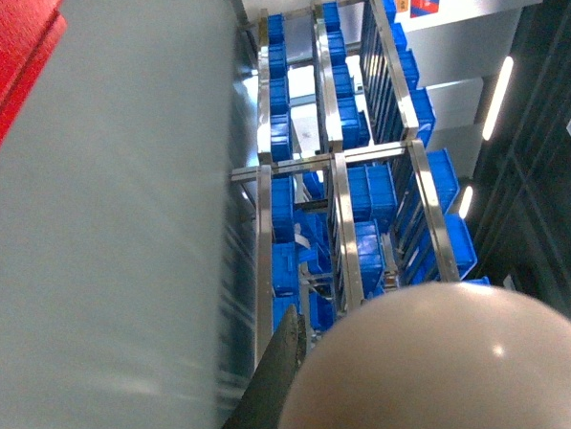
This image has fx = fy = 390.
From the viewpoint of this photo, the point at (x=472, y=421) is 6.3cm away.
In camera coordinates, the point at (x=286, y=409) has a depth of 8.0cm.
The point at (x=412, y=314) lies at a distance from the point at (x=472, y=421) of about 2.3cm.
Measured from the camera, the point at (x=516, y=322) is 7.4cm away.
